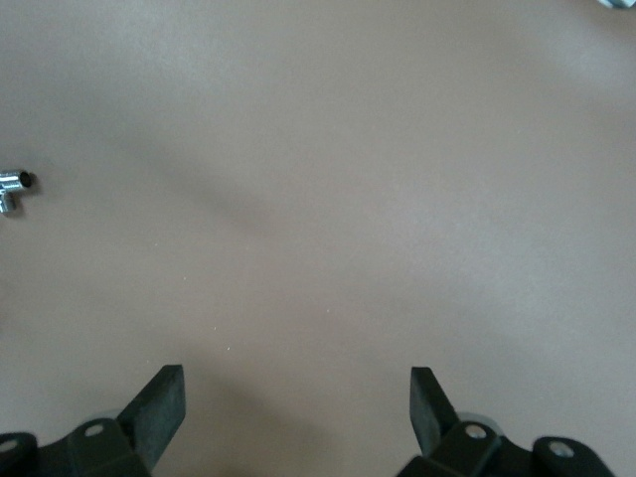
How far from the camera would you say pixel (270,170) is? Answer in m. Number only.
0.365
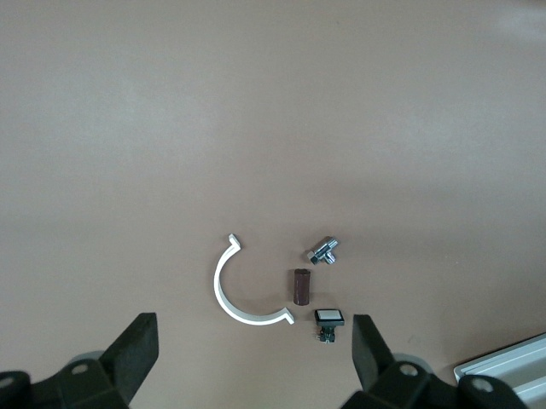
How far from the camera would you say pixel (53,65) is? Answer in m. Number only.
0.534
